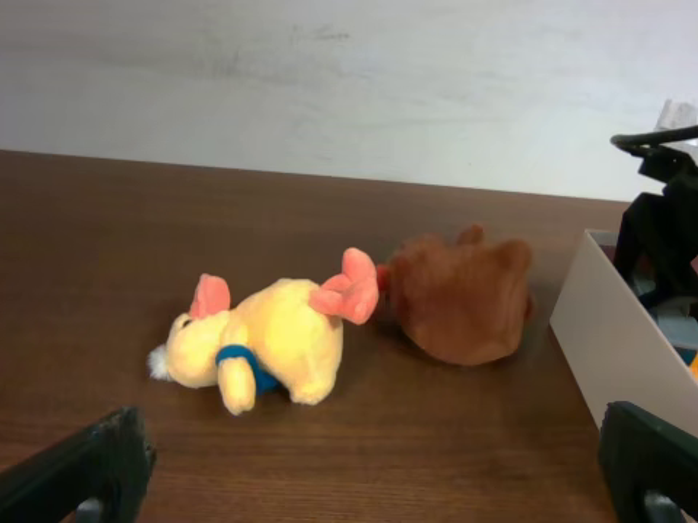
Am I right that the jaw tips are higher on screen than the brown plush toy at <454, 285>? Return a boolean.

False

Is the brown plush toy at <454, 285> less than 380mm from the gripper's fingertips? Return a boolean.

True

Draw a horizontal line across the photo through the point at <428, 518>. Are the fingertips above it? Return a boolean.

True

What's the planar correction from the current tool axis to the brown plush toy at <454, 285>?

Right by 51mm, down by 86mm

